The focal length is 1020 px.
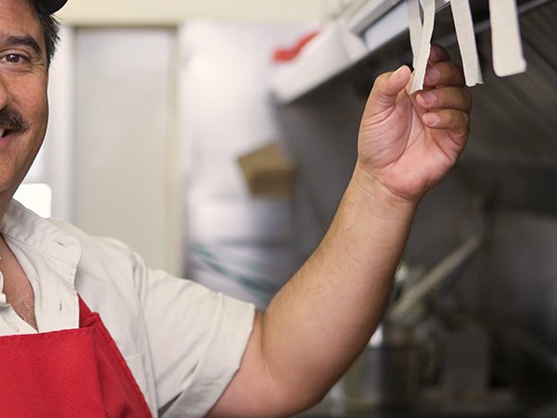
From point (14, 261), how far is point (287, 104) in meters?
2.08

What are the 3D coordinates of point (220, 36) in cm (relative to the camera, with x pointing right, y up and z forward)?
(-20, 59, 347)

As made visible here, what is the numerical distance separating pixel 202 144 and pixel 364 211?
2164 mm

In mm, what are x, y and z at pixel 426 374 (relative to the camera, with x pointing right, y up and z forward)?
(406, -458, 2874)

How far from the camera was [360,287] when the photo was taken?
140 cm

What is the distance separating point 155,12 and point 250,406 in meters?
2.29

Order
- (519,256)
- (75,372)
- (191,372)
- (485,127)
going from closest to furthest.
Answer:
(75,372)
(191,372)
(485,127)
(519,256)

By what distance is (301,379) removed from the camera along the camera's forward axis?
59.5 inches

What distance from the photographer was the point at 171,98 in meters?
3.75

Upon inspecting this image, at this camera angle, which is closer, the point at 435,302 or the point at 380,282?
the point at 380,282

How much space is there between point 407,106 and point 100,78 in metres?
2.59

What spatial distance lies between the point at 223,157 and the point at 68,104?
635 mm

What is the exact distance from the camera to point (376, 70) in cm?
212

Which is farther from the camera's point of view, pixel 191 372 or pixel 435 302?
pixel 435 302

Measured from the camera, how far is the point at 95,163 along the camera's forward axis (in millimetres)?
3709

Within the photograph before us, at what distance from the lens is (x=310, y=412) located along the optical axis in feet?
8.90

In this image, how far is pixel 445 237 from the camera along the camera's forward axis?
360 centimetres

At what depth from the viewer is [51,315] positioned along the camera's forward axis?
134 cm

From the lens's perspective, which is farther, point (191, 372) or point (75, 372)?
point (191, 372)

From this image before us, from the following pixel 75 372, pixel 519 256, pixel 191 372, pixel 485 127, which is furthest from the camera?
pixel 519 256

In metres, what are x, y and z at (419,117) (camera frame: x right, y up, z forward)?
(0.17, 0.11, 1.28)

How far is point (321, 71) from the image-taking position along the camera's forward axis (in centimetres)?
209

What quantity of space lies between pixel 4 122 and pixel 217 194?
224cm
